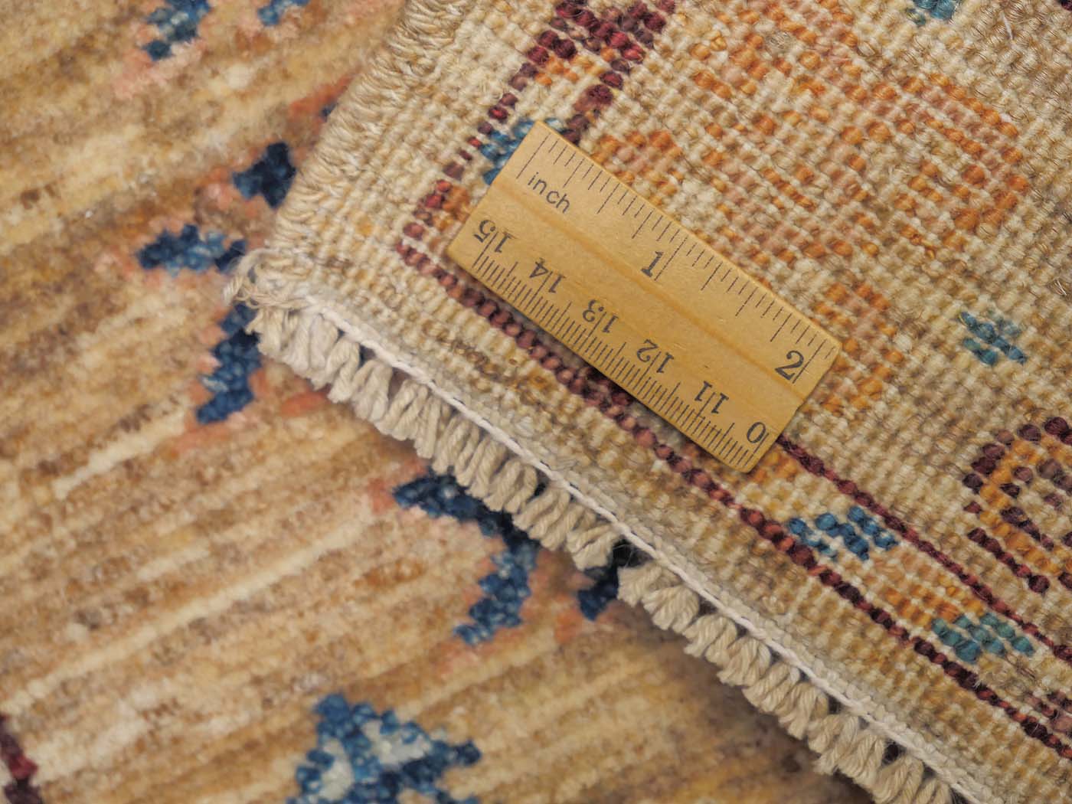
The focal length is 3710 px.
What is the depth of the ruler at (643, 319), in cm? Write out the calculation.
Edges: (490, 183), (796, 410)
Real size ≈ 5.7 cm
Size in pixels = √((796 - 490)² + (410 - 183)²) = 381 px
Distance = focal length × real size / size in pixels = 3710 × 5.7 / 381 = 55.5 cm
